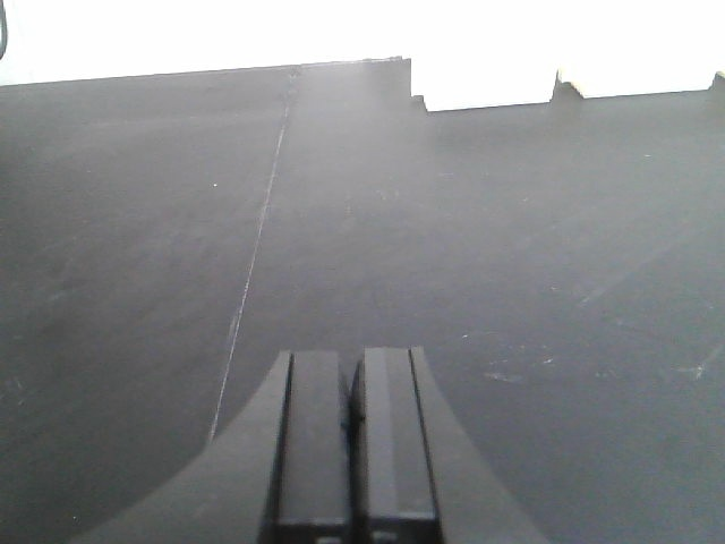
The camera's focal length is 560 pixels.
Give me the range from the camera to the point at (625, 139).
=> Around 50.1 centimeters.
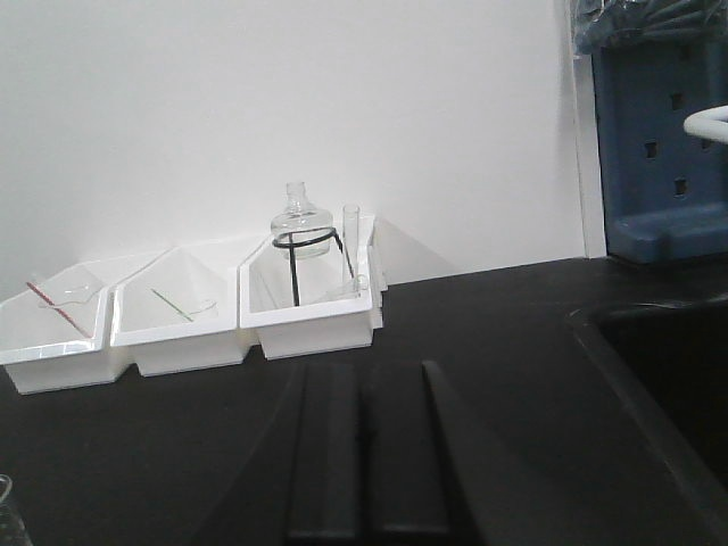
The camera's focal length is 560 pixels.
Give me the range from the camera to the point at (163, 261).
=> Around 79.0 centimeters.
